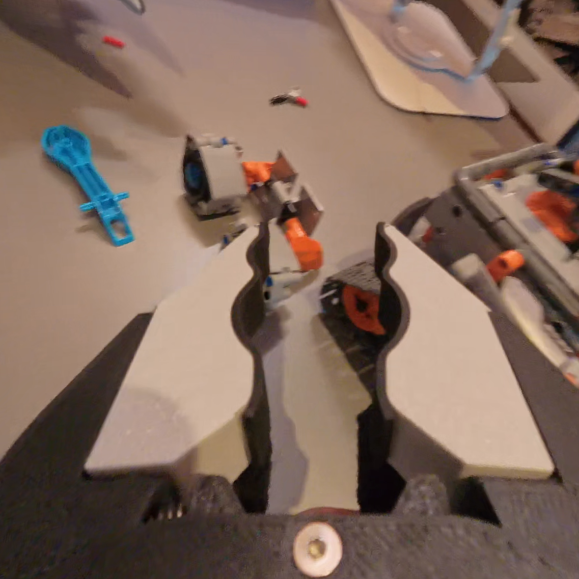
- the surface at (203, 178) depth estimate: 25.2 centimeters.
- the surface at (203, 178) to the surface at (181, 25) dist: 21.9 centimeters.
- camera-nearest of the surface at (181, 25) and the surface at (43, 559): The surface at (43, 559).
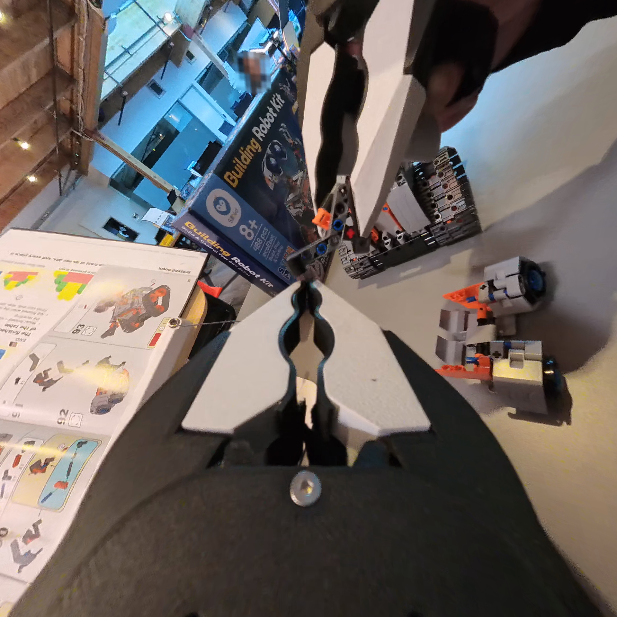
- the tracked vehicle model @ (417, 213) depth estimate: 25.9 centimeters.
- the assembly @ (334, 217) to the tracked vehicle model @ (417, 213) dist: 16.6 centimeters.
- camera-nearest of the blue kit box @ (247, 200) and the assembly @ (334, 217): The assembly.
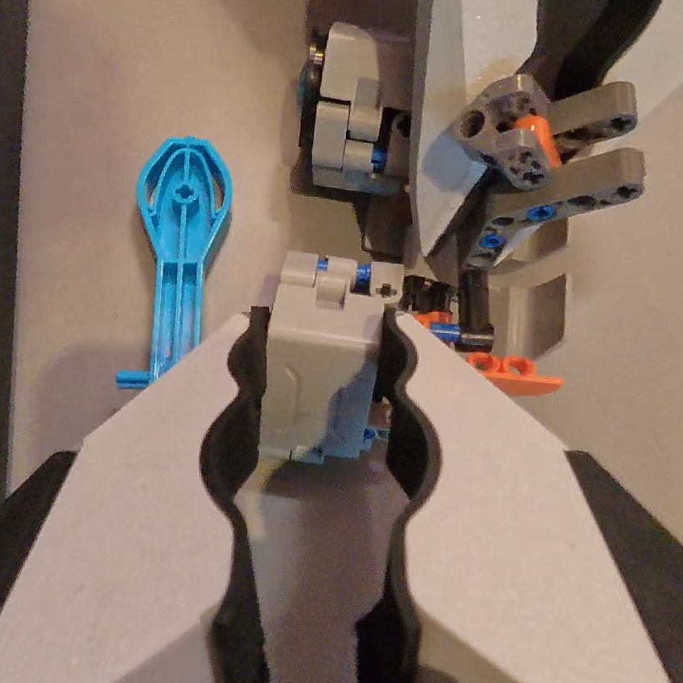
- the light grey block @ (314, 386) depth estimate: 14.4 centimeters.
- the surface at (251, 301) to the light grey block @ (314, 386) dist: 5.0 centimeters.
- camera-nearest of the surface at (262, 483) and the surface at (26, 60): The surface at (262, 483).
